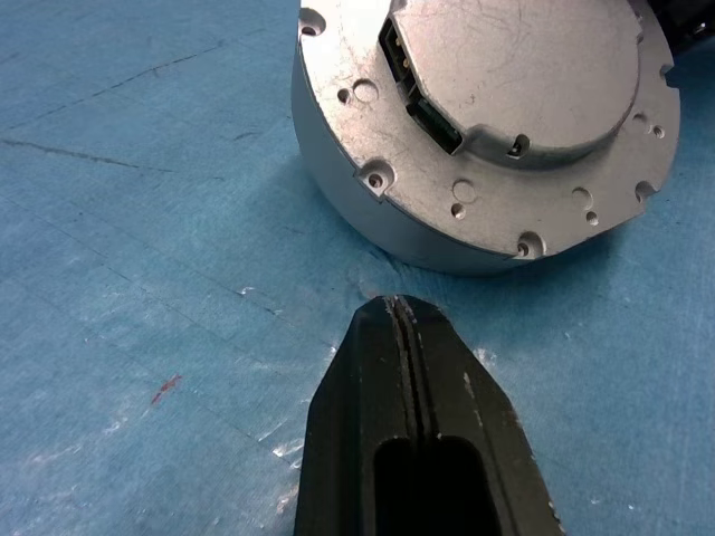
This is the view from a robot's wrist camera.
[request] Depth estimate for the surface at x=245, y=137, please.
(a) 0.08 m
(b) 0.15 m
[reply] (b)
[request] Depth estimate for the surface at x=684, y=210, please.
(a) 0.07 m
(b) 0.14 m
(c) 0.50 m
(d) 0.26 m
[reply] (b)
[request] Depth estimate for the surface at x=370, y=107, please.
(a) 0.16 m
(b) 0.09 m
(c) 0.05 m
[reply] (b)
